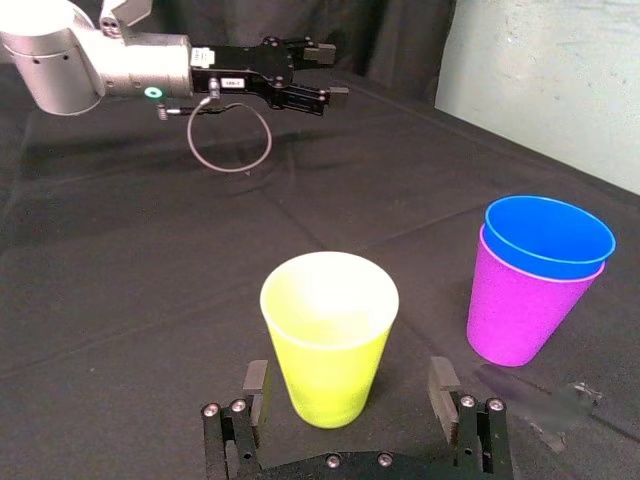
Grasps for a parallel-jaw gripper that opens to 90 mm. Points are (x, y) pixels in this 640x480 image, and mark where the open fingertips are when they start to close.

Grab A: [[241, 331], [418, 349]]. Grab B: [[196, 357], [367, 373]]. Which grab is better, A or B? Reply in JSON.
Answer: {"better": "A", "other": "finger_hits_object"}

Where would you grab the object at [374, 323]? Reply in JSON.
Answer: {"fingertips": [[245, 334], [413, 337]]}

